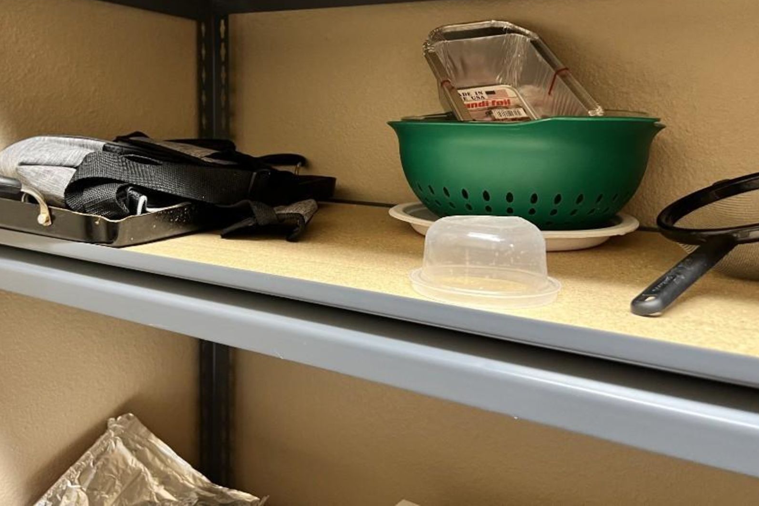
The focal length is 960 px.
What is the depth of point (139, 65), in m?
1.218
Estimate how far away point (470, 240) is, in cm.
75.9
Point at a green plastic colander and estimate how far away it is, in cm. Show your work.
Position in the image: (528, 166)
Edges: (402, 166), (646, 166)
Apparent size = 646 - 402 = 244 px
Actual size ≈ 22.1 cm
Distance from the camera = focal length × actual size / apparent size = 960 × 22.1 / 244 = 87.0 cm
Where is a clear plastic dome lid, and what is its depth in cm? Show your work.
Position in the image: (484, 264)
Edges: (424, 256), (560, 284)
Apparent size = √((560 - 424)² + (284 - 256)²) = 139 px
Actual size ≈ 10.9 cm
Distance from the camera = focal length × actual size / apparent size = 960 × 10.9 / 139 = 75.3 cm
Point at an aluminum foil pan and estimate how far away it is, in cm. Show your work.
Position in the image: (503, 75)
Edges: (424, 48), (602, 108)
Apparent size = √((602 - 424)² + (108 - 48)²) = 188 px
Actual size ≈ 19.8 cm
Distance from the camera = focal length × actual size / apparent size = 960 × 19.8 / 188 = 101.1 cm
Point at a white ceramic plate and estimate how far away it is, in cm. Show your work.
Position in the image: (550, 237)
Edges: (389, 213), (637, 228)
Apparent size = √((637 - 389)² + (228 - 213)²) = 248 px
Actual size ≈ 22.6 cm
Distance from the camera = focal length × actual size / apparent size = 960 × 22.6 / 248 = 87.5 cm
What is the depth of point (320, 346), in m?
0.760
